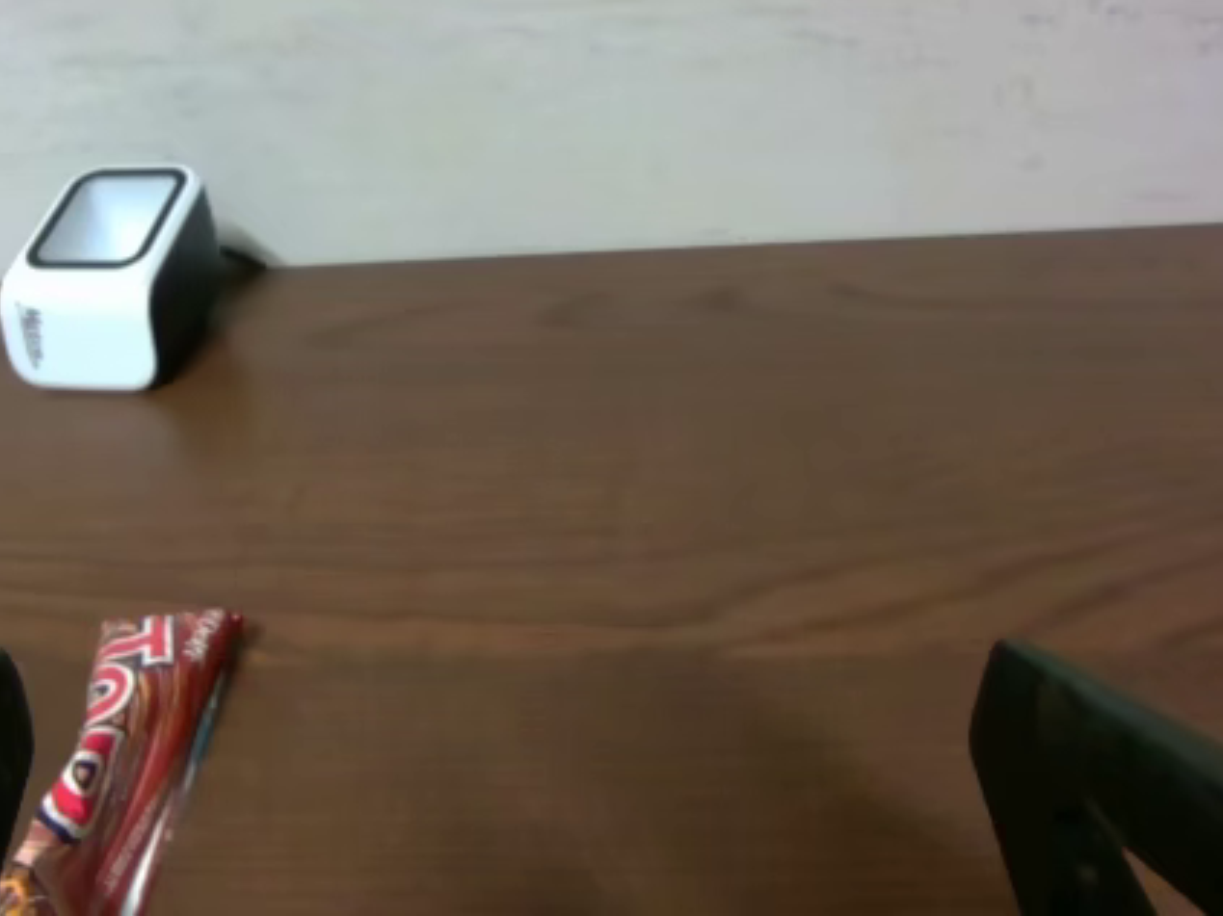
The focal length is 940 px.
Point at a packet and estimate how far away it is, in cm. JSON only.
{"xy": [146, 772], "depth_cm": 27.7}
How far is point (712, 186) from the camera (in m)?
0.577
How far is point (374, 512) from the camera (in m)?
0.387
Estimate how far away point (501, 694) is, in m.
0.303
